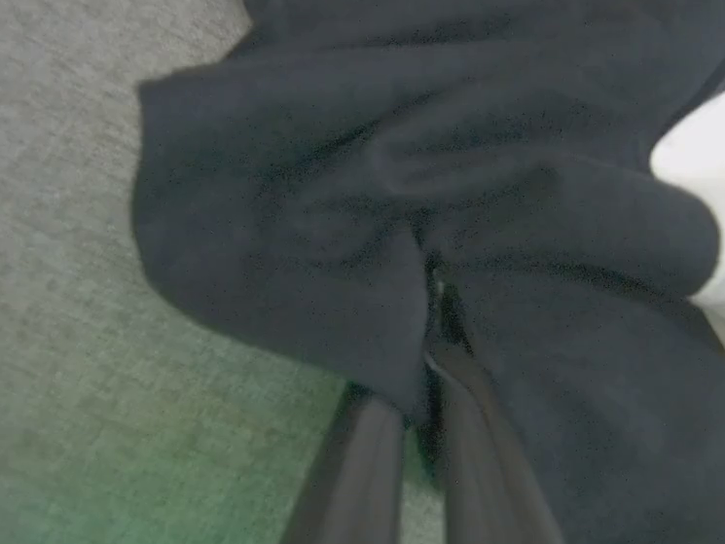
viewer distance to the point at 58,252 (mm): 91
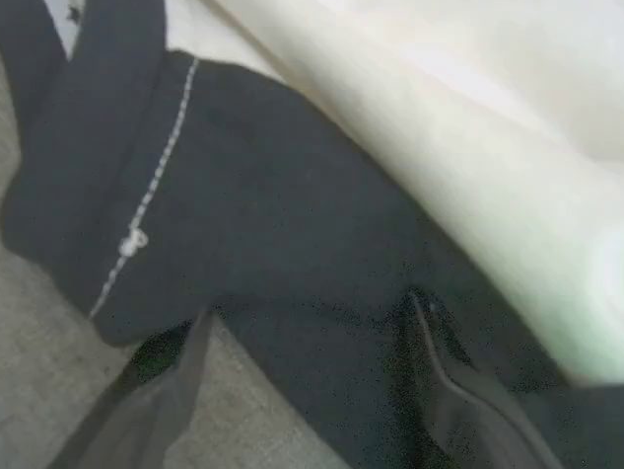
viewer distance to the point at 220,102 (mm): 96
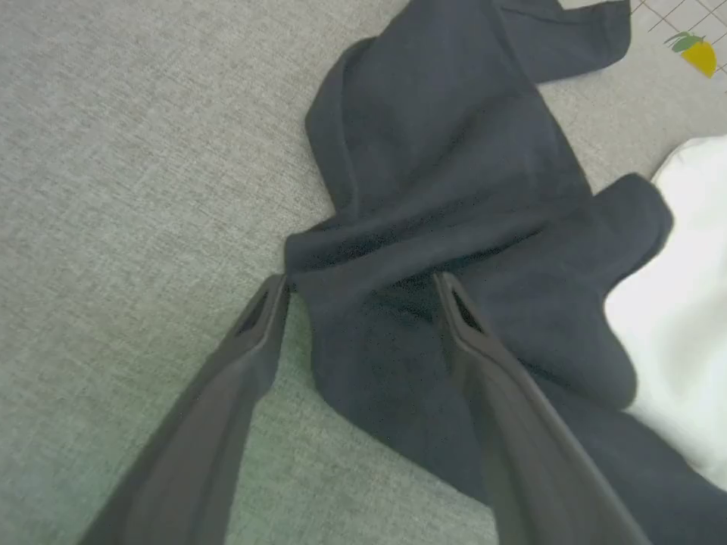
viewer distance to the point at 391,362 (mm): 126
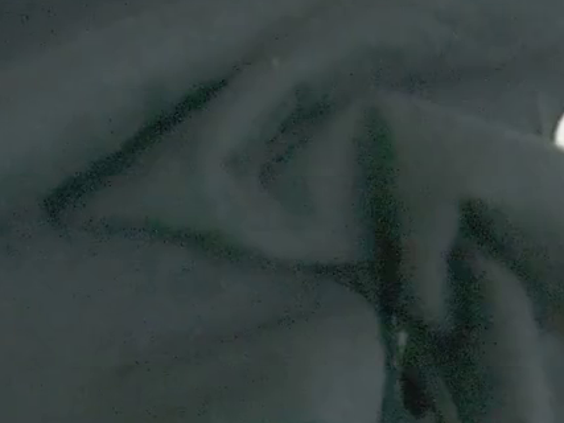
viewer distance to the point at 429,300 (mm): 105
